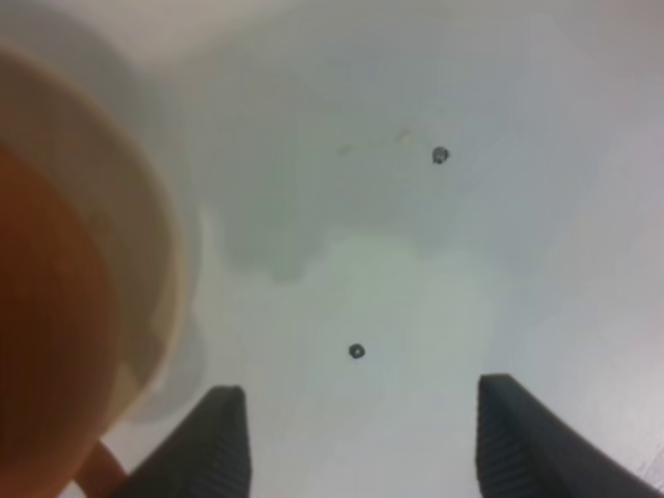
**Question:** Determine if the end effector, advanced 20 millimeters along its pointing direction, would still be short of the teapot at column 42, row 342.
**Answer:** Yes

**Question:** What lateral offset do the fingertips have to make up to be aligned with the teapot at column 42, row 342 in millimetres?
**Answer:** left by 72

